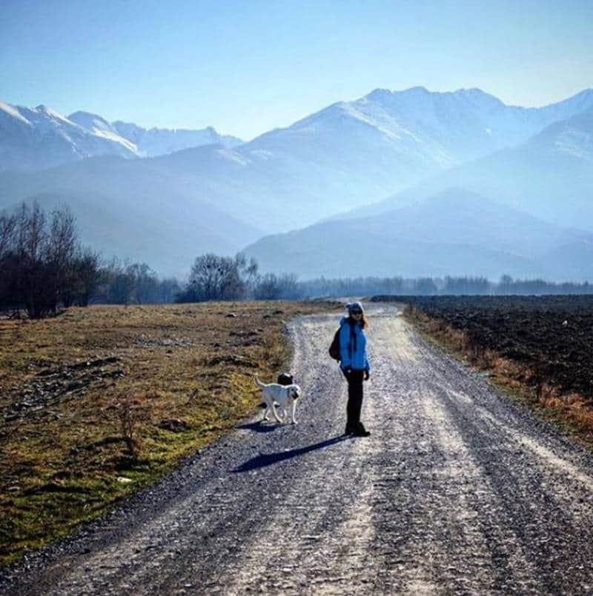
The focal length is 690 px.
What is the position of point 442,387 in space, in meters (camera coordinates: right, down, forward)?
(4.95, 3.03, 23.23)

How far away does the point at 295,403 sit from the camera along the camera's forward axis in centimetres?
1777

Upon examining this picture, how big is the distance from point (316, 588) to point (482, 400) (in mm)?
14348

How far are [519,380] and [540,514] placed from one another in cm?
1555

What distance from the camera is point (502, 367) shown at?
2744 centimetres

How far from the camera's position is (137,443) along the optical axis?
47.4ft

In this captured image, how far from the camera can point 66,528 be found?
9578mm

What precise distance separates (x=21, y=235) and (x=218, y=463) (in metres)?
64.9

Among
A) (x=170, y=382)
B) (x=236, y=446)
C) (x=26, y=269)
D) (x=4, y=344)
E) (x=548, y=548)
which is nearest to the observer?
(x=548, y=548)

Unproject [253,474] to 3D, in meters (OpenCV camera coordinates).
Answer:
(-0.76, 3.13, 12.21)

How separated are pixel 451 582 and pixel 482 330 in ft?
126

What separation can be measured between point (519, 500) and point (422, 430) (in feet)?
19.0

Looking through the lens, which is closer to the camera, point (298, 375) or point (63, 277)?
point (298, 375)

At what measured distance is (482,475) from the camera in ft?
38.4

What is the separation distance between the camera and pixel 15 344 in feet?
121

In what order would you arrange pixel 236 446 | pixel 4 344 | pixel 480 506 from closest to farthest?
pixel 480 506 → pixel 236 446 → pixel 4 344

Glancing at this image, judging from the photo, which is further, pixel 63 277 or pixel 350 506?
pixel 63 277

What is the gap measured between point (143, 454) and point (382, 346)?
82.4ft

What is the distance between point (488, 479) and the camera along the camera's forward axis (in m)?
11.5

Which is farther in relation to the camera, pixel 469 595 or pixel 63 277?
pixel 63 277

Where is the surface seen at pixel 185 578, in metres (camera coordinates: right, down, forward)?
(-1.21, 3.07, 7.51)

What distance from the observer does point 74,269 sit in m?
79.9

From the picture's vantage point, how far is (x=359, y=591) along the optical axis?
23.1ft
